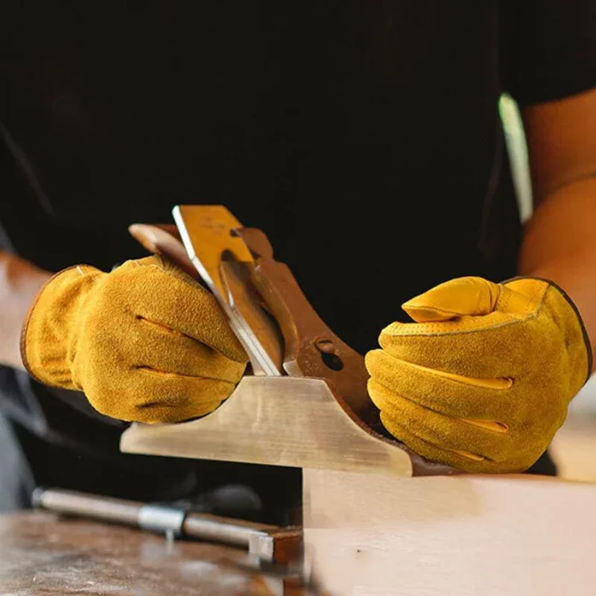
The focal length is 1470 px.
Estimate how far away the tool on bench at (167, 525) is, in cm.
101.4
